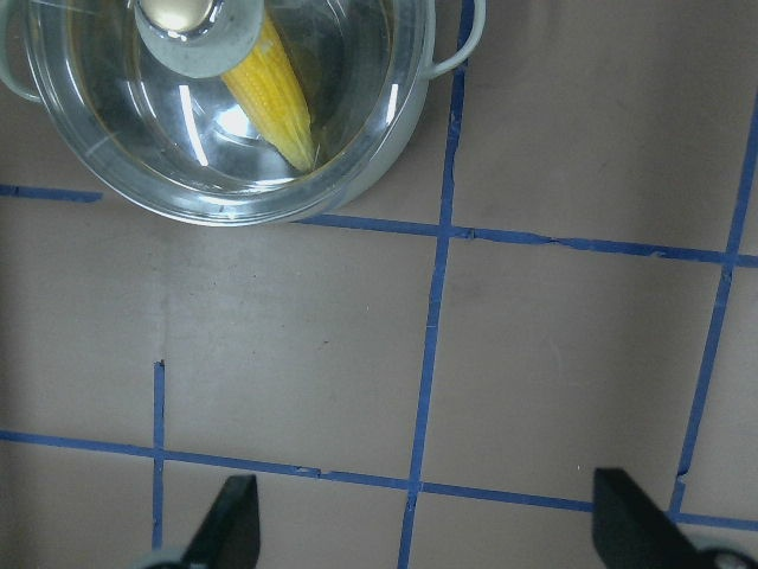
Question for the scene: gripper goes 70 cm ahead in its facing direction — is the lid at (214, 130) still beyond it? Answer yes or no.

no

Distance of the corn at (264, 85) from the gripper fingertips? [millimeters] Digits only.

285

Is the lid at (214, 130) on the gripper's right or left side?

left

